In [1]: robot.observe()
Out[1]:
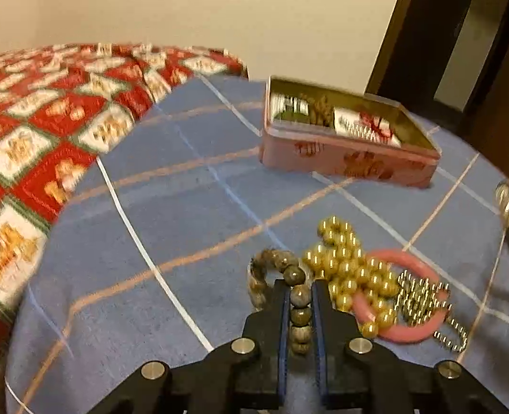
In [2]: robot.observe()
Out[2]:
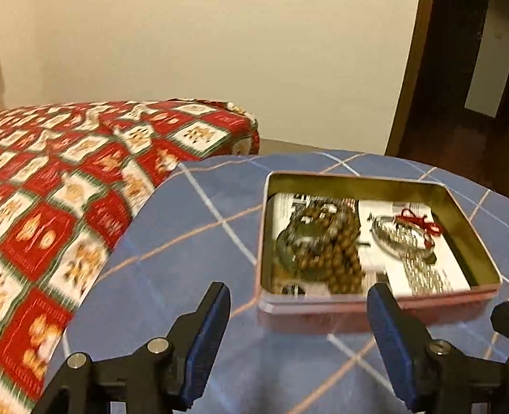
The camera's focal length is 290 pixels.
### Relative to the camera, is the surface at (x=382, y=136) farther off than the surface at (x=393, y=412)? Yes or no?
Yes

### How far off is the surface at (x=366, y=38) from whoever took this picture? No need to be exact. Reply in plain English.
Its depth is about 108 cm.

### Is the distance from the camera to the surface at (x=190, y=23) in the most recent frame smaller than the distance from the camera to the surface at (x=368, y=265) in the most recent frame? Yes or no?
No

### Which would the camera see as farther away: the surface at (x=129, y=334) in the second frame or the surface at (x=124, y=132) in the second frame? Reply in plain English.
It's the surface at (x=124, y=132) in the second frame.

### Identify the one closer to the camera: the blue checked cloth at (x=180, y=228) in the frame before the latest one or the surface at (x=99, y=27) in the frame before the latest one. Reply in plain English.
It looks like the blue checked cloth at (x=180, y=228) in the frame before the latest one is nearer.

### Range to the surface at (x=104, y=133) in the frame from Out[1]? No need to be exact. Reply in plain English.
It's about 31 cm away.

